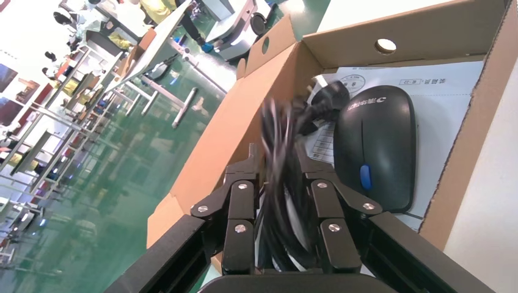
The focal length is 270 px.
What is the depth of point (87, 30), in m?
3.620
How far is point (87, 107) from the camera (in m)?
4.805
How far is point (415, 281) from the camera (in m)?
0.083
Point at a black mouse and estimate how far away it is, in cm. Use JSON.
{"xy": [374, 143], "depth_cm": 18.7}
